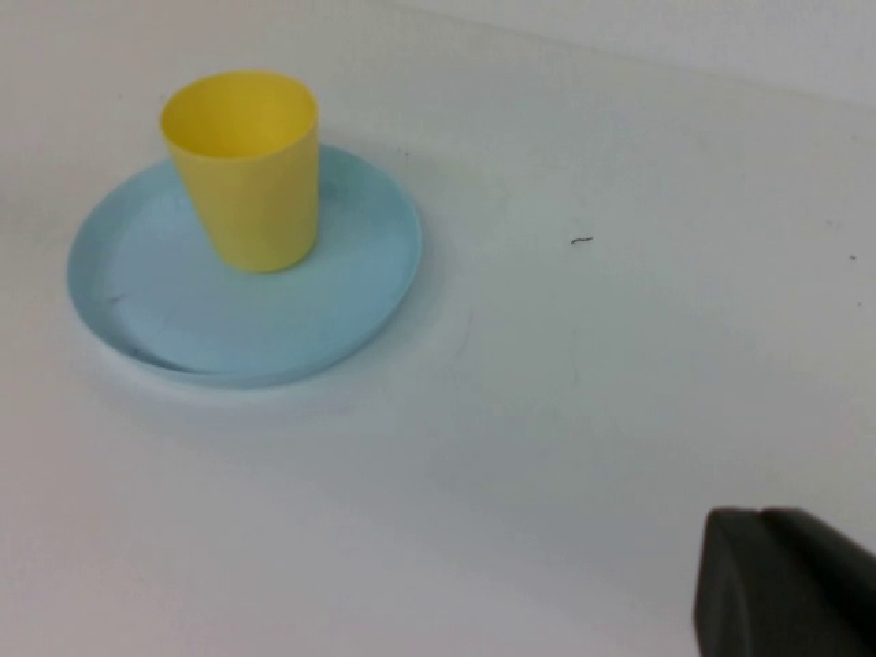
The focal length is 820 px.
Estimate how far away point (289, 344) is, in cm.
42.4
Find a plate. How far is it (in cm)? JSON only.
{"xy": [166, 308], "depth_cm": 44.0}
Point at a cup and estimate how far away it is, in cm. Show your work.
Position in the image: (248, 170)
Endpoints: (239, 71), (239, 267)
Size in pixels = 267 - 71 = 196 px
True size ≈ 10.1 cm
Distance from the camera = focal length × true size / size in pixels = 820 × 10.1 / 196 = 42.3 cm
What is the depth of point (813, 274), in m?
0.447
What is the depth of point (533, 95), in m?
0.562
